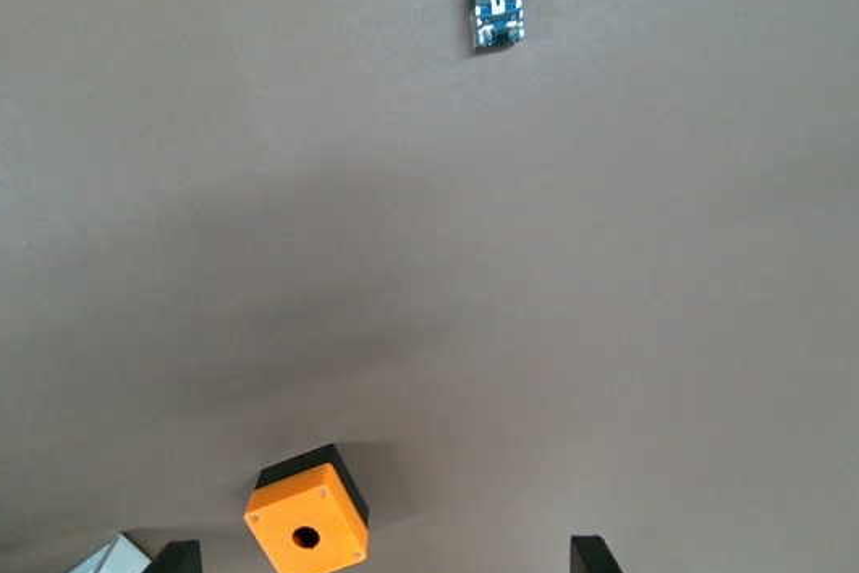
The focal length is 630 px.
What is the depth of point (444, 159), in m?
0.46
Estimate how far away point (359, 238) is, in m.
0.48
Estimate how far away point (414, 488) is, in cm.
55.5
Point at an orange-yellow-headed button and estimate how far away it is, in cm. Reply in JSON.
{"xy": [306, 513], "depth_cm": 48.7}
